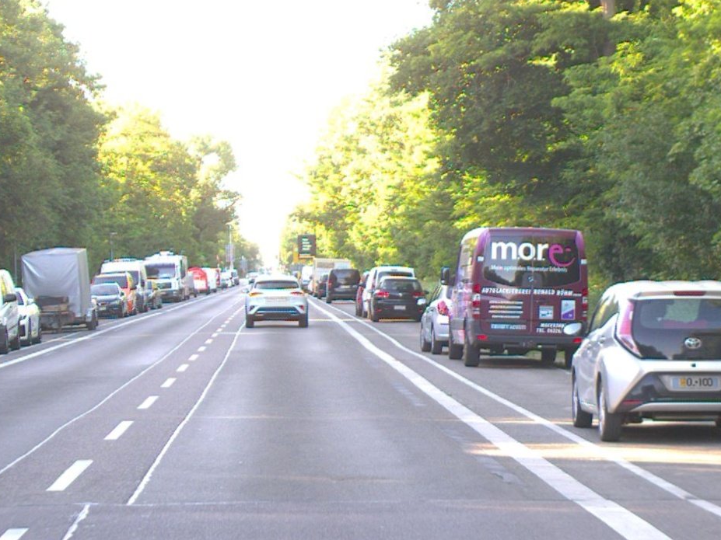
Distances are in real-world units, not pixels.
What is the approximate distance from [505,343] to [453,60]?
34.0m

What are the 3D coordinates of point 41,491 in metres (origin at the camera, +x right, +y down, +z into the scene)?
(-2.25, 1.55, 18.74)

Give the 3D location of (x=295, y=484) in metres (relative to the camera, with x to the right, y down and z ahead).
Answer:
(-0.47, 1.54, 19.30)

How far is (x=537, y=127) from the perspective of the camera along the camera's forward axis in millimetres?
78284

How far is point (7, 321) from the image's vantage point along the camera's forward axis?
57785 millimetres

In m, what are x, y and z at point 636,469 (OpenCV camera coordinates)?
(2.12, 1.53, 20.54)

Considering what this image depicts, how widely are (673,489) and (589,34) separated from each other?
5837 centimetres

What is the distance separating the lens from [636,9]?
7705cm

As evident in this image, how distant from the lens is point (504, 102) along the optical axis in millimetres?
78449

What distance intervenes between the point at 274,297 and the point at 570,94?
10.5 meters

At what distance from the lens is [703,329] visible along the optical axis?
79.2 ft

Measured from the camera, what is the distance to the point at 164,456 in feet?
73.1

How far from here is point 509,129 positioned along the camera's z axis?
3114 inches

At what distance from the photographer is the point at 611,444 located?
2362 cm

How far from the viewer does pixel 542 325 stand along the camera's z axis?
43743 millimetres
